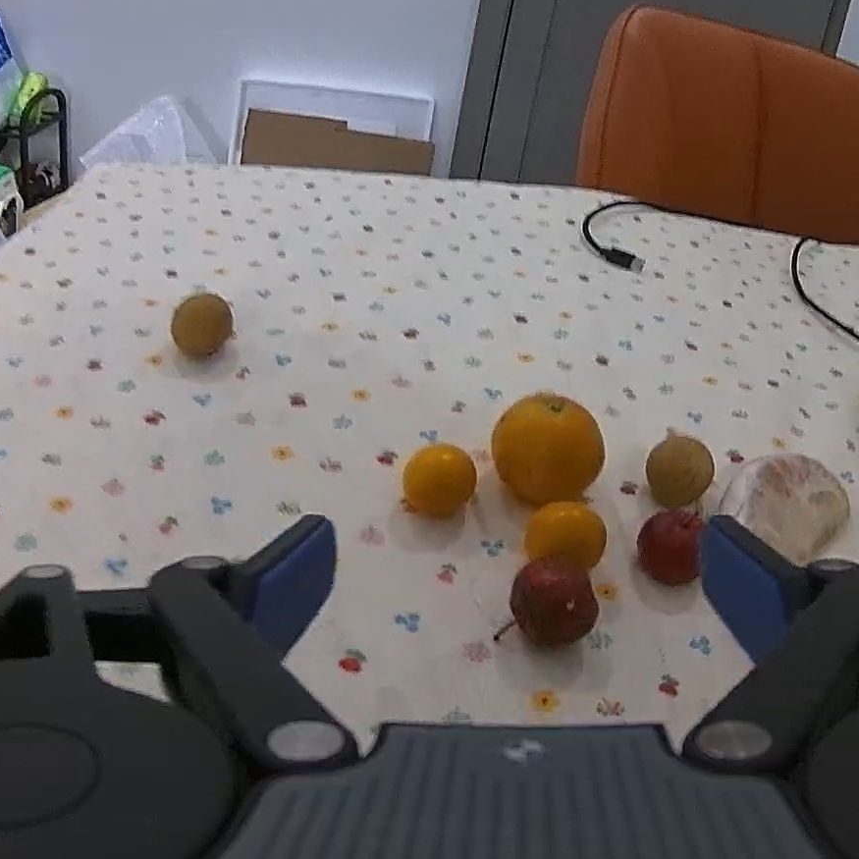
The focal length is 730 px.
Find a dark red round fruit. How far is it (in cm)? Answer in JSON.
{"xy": [668, 538], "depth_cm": 22.4}
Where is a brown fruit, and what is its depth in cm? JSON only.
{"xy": [204, 321], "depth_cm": 27.7}
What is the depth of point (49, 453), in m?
0.216
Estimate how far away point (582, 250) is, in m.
0.457
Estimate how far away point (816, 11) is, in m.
1.577
